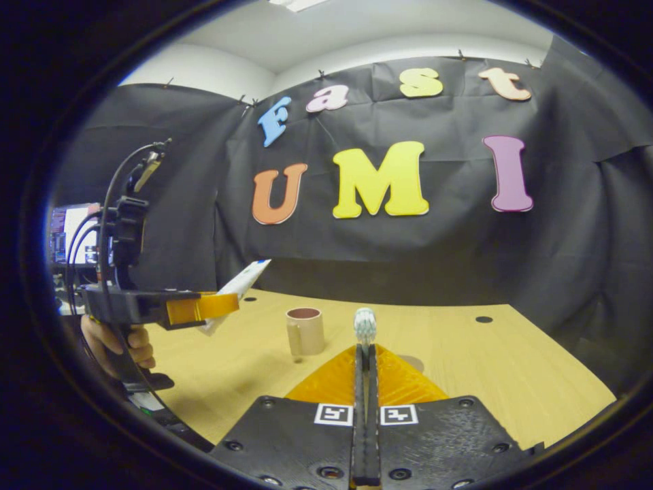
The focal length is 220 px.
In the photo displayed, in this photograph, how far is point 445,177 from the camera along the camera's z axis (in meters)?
0.61

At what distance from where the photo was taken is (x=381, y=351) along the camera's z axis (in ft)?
0.41

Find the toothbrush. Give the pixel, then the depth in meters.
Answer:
(364, 325), 0.130 meters

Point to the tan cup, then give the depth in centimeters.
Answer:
(305, 331), 39.5 centimeters

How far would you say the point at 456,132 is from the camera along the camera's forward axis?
585 mm

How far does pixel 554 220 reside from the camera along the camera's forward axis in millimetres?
395

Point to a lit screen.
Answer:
(72,235)

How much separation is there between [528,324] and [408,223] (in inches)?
20.94

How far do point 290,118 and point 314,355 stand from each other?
1.26 metres

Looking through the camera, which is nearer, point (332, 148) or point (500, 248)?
point (500, 248)

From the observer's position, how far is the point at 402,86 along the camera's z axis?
707mm

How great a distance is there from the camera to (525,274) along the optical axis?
47.8cm

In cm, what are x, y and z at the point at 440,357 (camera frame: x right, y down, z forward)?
(21.4, 25.6, 33.5)

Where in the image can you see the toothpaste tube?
(242, 280)

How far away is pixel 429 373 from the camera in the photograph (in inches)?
11.43

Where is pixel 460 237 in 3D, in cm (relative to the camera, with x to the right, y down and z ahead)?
(41.9, -2.9, 59.3)

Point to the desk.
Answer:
(511, 367)

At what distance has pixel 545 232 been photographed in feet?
1.39

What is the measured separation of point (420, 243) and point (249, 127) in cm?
135.9

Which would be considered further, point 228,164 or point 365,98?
point 228,164

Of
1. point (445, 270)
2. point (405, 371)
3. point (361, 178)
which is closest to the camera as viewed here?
point (405, 371)

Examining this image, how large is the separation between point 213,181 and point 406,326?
1338 mm
